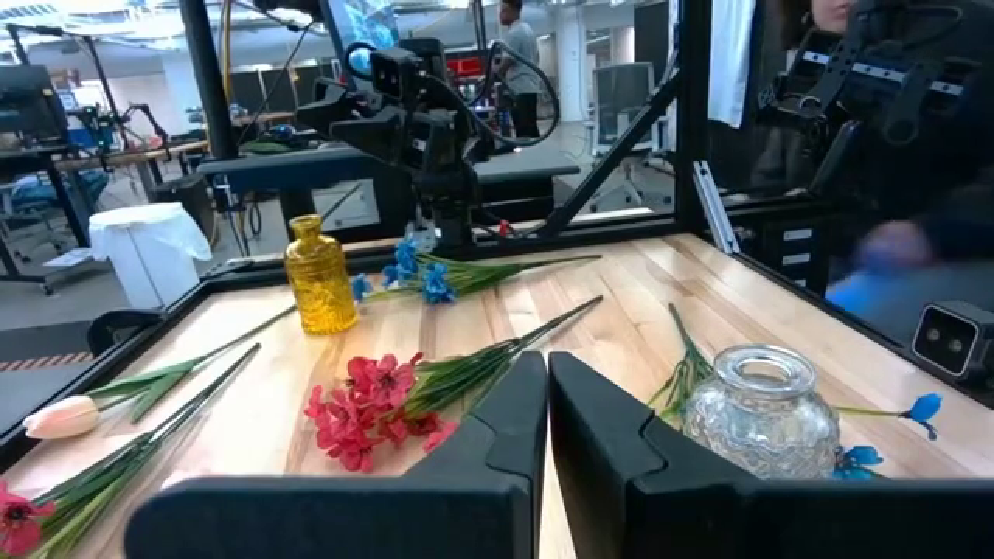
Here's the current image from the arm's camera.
Let's figure out how wide the yellow vase is.
0.059 metres
Work out how far the yellow vase located at [316, 256] is from the pink tulip bud located at [70, 416].
0.246 metres
Can you estimate how long the yellow vase is?
0.132 metres
Let me know the depth of the yellow vase.
0.540 metres
What distance separates the pink tulip bud from the camera?
0.409 metres
